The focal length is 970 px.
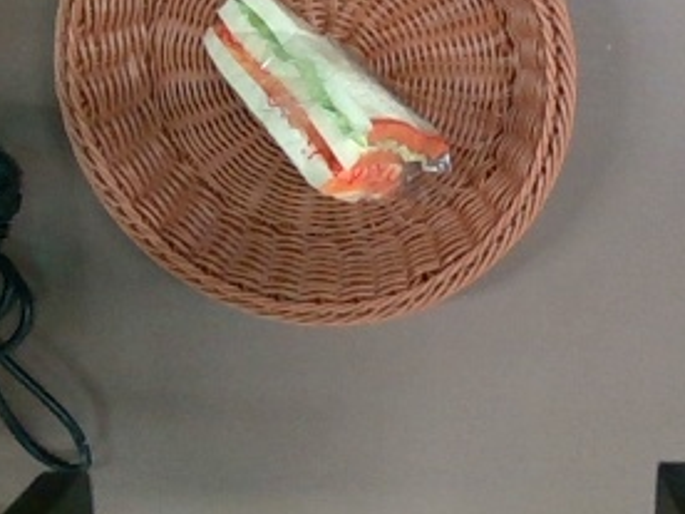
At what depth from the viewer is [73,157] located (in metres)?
0.645

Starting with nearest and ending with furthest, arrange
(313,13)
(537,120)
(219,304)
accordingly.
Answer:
(537,120) < (313,13) < (219,304)

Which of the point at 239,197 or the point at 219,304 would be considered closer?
the point at 239,197

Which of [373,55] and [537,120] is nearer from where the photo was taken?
[537,120]

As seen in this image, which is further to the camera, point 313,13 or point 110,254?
point 110,254

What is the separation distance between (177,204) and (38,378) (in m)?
0.183

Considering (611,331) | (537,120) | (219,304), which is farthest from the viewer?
(219,304)

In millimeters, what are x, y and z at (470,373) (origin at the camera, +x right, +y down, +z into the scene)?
(85, 77, 646)

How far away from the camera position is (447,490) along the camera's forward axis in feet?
2.231

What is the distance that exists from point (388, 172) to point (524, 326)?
18.9 centimetres

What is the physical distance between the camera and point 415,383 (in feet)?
2.151

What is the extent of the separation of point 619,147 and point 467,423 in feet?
0.705

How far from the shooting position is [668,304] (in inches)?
23.63

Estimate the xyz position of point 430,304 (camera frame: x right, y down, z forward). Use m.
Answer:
(0.052, 0.027, 0.571)

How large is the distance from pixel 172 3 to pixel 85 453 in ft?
1.052

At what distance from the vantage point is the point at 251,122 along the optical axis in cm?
59.7

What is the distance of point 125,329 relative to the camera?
682 millimetres

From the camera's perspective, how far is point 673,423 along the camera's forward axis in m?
0.630

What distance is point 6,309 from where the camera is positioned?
68.0cm

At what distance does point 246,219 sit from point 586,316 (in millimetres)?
225

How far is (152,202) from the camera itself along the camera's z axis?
1.976 ft

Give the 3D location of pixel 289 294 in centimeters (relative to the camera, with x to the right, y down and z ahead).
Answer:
(-3.0, 2.1, 60.0)

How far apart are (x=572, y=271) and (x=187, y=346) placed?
0.261 m
